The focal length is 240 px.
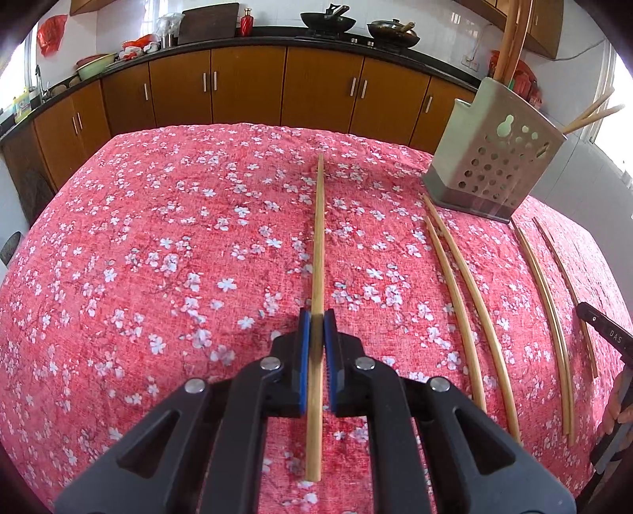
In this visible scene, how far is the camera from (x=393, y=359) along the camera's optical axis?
122 millimetres

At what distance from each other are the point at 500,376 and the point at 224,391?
165 mm

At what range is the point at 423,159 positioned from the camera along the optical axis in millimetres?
287

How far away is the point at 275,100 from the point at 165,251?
1.220 metres

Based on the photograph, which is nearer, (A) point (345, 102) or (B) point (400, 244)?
(B) point (400, 244)

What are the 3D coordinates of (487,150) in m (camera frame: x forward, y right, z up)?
(0.168, 0.160, 0.100)

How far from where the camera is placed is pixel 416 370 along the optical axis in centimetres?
11.9

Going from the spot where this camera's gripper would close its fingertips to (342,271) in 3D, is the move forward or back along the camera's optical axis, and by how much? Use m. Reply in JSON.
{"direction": "forward", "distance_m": 0.025}

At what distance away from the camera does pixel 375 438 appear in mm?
48

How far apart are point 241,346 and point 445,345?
0.395 ft

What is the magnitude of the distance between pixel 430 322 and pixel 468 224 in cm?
13.9

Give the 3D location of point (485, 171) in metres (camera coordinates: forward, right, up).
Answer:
(0.187, 0.169, 0.087)

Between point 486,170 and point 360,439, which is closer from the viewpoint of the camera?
point 360,439

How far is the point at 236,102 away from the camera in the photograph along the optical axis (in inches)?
40.78

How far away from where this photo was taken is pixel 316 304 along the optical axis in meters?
0.133

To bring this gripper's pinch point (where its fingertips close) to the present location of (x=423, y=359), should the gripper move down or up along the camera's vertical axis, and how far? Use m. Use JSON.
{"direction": "down", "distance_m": 0.024}

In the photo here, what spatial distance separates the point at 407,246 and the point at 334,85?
1188 mm

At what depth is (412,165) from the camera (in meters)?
0.266

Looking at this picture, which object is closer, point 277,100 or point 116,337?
point 116,337

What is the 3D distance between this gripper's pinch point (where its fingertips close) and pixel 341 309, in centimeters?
1.8

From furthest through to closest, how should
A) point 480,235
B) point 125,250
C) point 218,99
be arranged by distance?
1. point 218,99
2. point 480,235
3. point 125,250

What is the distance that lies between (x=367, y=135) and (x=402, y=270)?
1307mm

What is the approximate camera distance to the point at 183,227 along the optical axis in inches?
6.29

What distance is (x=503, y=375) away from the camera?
0.369ft

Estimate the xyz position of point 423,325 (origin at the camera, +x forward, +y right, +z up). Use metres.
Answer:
(0.138, 0.068, -0.042)

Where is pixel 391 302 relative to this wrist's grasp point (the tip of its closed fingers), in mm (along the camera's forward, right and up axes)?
(15, 48, 7)

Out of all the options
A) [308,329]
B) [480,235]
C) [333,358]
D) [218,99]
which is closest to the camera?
[333,358]
